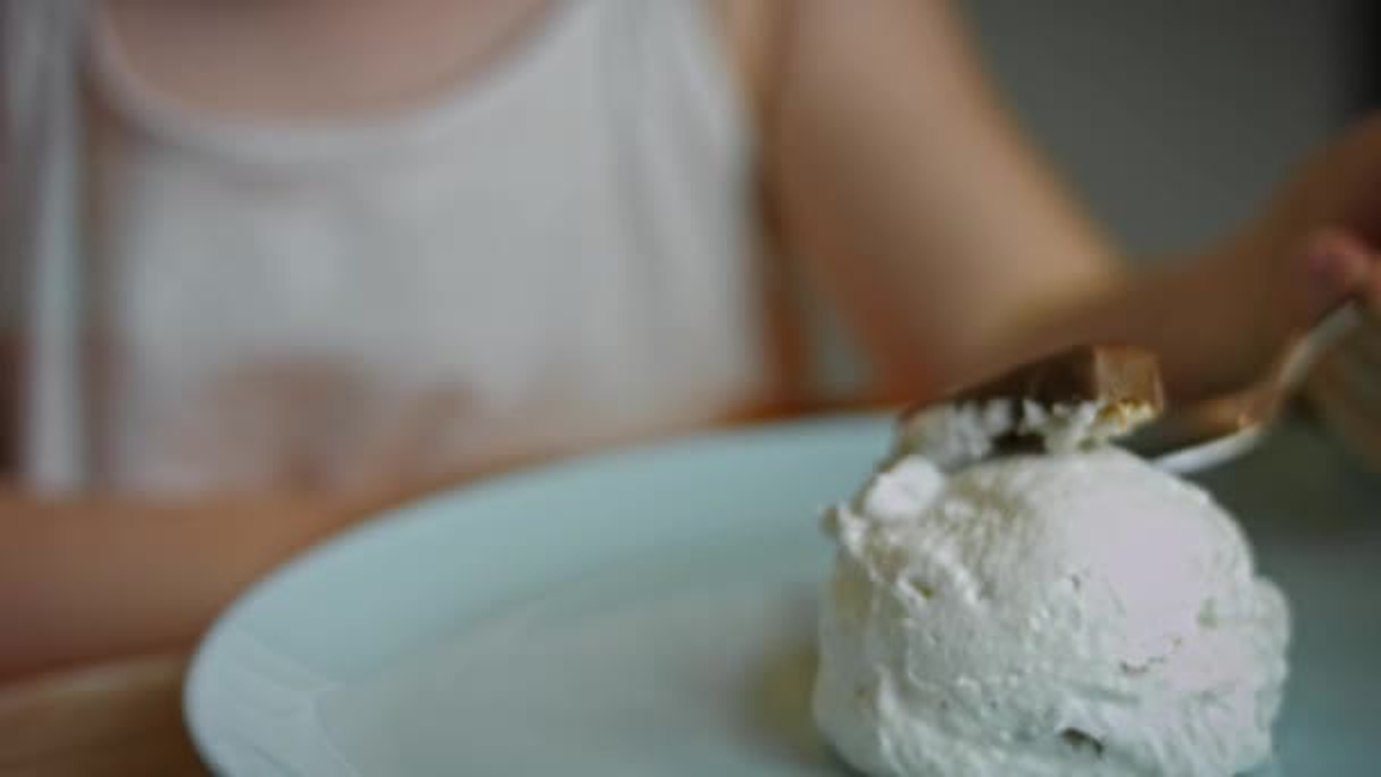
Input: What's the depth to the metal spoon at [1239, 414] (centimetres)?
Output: 39 centimeters
